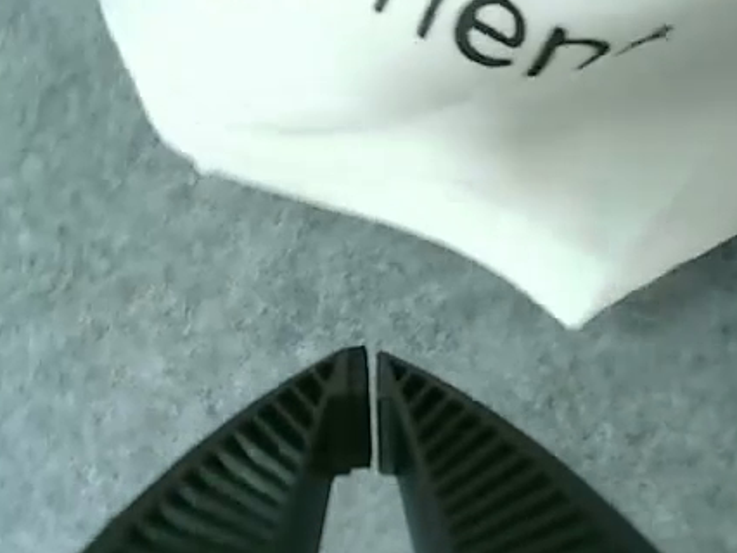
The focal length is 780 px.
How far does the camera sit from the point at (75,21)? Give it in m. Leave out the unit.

0.217

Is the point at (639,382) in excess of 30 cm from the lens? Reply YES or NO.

NO.

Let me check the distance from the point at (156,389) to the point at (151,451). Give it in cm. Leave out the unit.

2.0

